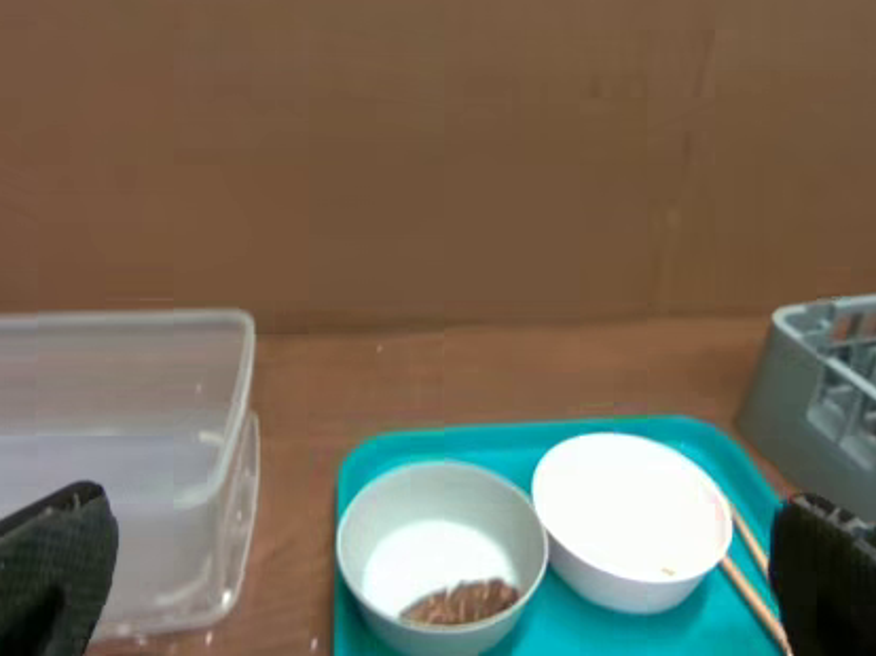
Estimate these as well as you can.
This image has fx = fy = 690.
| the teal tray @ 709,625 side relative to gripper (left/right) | right |
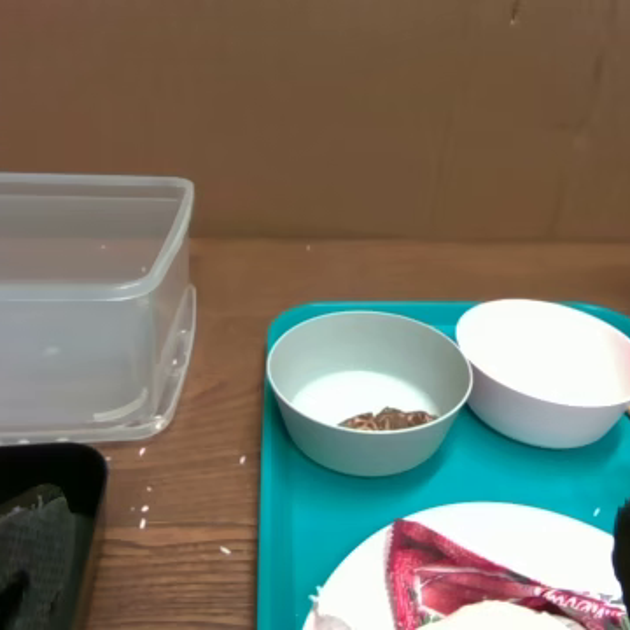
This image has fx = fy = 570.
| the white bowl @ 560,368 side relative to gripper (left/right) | right |
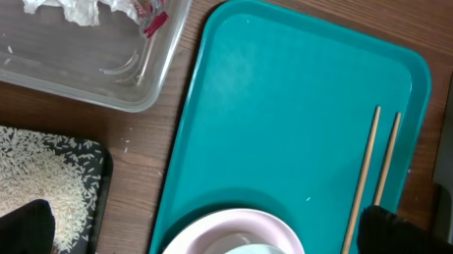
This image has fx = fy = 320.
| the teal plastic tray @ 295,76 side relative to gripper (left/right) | right |
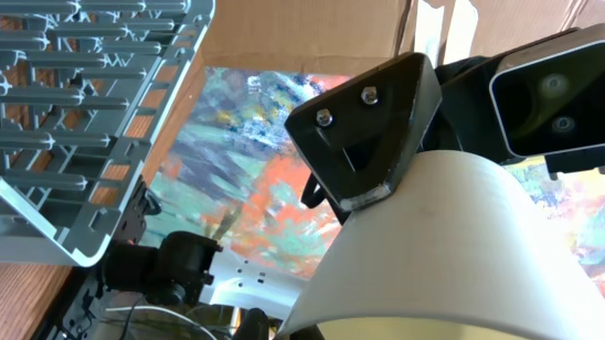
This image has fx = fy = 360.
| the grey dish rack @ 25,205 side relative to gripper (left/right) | left |
